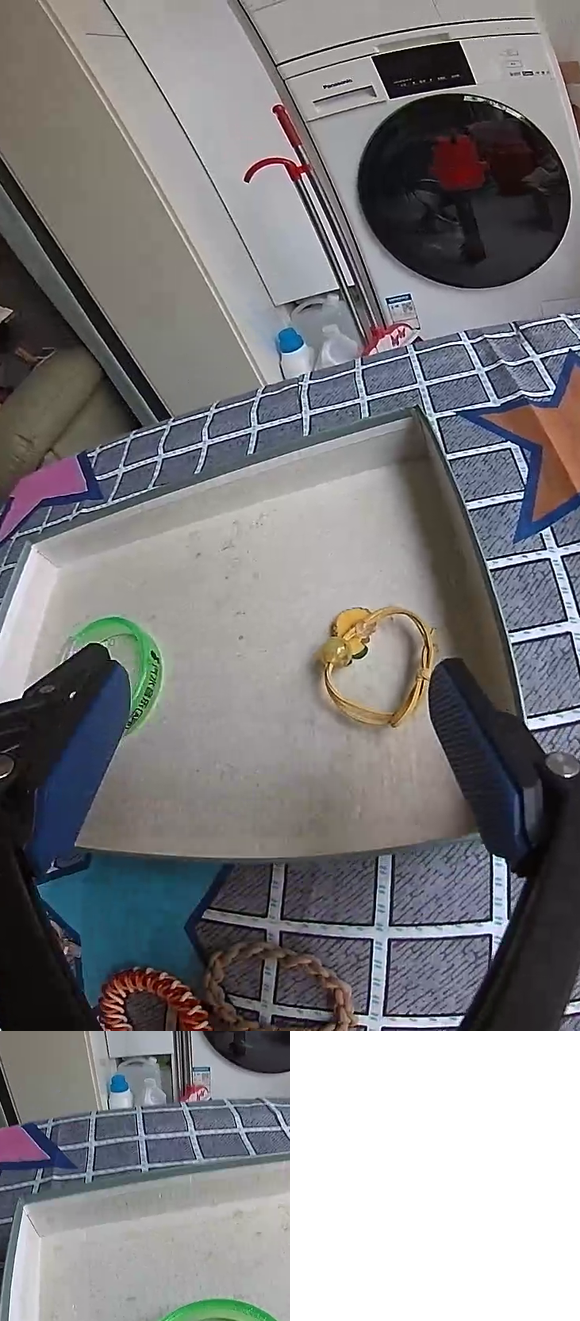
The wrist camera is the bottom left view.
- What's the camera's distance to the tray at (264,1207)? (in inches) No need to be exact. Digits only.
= 8
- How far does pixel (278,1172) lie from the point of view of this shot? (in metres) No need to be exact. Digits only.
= 0.21
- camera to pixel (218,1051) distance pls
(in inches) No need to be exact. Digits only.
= 43
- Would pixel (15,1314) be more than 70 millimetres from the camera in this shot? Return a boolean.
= True
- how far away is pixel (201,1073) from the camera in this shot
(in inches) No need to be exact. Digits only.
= 46
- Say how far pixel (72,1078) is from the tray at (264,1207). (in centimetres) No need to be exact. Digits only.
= 80
